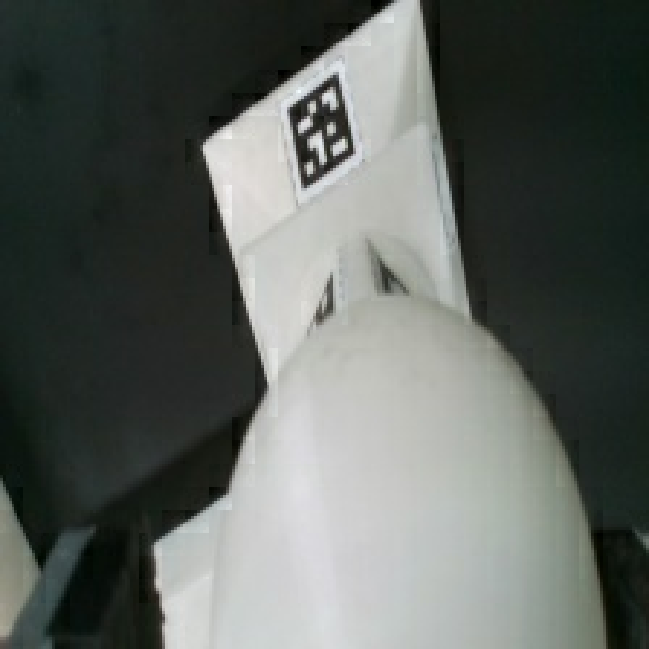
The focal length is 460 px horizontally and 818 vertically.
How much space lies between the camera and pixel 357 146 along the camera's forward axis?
0.528ft

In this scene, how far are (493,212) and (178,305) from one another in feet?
0.44

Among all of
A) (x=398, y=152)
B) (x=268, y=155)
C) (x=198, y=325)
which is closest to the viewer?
(x=398, y=152)

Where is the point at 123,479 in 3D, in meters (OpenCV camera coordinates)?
(-0.093, 0.041, 0.207)

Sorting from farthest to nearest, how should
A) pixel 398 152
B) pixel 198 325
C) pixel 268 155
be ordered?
pixel 198 325 > pixel 268 155 > pixel 398 152

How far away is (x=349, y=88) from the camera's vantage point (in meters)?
0.17

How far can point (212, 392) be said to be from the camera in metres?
0.20

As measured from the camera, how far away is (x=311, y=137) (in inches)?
6.44

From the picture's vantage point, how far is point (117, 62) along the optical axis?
0.17m

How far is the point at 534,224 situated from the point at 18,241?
0.21m

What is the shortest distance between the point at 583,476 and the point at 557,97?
4.13 inches

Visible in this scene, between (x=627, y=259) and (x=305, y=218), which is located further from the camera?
(x=627, y=259)

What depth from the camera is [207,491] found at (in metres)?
0.21

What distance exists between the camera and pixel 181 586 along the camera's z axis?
0.19 m

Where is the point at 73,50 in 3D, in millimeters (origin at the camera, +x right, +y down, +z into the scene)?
(-94, -56, 170)

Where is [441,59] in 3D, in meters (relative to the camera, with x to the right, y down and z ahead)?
(0.044, -0.057, 0.179)

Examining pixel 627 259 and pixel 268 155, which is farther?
pixel 627 259

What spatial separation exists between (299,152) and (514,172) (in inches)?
3.57

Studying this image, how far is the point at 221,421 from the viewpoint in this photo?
0.20m

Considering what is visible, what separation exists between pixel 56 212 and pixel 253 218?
0.08 m

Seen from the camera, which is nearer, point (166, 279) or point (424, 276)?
point (424, 276)

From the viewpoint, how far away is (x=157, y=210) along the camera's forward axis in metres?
0.18

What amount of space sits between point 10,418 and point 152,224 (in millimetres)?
82
